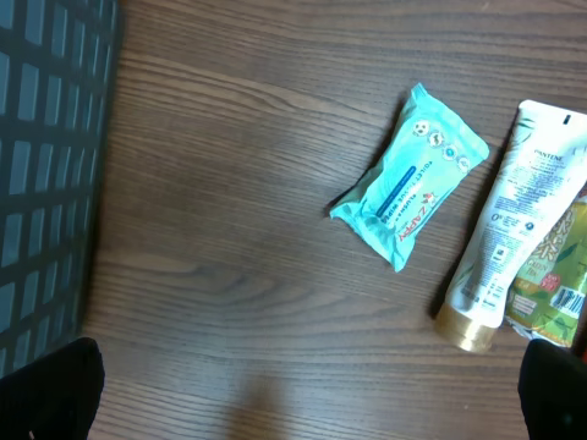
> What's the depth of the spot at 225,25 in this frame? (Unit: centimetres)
32.7 centimetres
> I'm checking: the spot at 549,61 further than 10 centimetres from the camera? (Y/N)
Y
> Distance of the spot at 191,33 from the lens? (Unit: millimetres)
327 millimetres
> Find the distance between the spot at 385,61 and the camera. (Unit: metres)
0.331 metres
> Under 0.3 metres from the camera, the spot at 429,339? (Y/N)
N
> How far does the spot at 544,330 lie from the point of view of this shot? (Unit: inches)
11.9 inches
